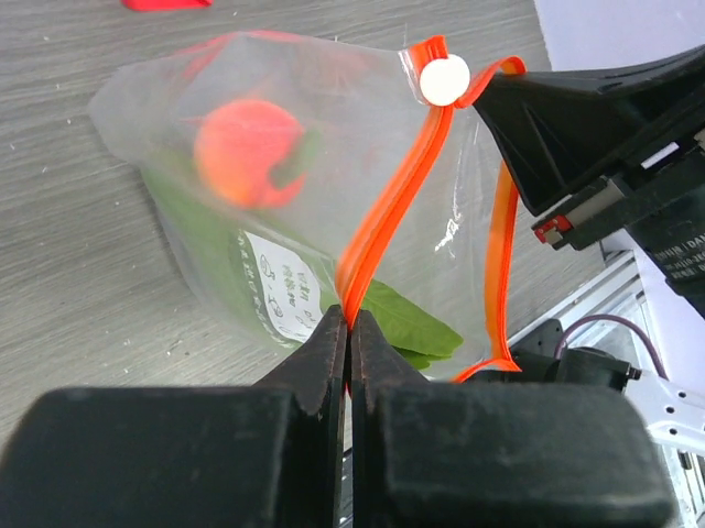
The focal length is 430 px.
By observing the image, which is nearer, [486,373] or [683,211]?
[683,211]

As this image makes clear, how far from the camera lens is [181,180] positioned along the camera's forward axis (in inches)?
13.58

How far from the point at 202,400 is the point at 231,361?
379 millimetres

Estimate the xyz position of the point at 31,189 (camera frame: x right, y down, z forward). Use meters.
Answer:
(-0.243, -0.058, 0.322)

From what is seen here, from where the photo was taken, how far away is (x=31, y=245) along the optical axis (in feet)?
1.056

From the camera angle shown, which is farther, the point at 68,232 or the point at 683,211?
the point at 68,232

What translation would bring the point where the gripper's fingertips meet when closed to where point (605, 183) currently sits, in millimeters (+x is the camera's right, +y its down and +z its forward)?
(102, -50, 19)

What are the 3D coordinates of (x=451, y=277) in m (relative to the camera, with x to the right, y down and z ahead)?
(0.116, 0.014, 0.510)

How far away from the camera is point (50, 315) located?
1.072 feet

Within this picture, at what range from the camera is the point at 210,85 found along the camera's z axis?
1.249 feet

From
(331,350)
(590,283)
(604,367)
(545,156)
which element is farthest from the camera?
(590,283)

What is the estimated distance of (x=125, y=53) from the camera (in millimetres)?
352

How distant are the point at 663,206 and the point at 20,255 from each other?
1.302 ft

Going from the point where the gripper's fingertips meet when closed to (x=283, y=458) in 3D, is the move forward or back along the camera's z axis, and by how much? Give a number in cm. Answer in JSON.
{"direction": "back", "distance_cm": 11.4}

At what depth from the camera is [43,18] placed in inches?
12.86

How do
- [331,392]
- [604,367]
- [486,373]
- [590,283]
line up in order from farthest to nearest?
[590,283], [486,373], [604,367], [331,392]

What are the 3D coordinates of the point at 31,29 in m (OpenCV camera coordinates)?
(-0.243, -0.179, 0.323)

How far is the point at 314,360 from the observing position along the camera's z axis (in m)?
0.094

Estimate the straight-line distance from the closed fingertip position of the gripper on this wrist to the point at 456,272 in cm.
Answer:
38.7

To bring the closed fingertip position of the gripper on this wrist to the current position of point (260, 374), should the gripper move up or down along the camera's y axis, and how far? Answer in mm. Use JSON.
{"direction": "down", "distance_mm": 85}

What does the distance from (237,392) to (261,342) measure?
0.381 metres

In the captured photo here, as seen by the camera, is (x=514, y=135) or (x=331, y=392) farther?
(x=514, y=135)

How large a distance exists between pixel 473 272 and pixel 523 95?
34.1 centimetres

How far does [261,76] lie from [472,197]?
279 millimetres

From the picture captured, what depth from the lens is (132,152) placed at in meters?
0.353

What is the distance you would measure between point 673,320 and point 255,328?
2.136ft

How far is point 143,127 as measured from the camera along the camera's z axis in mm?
357
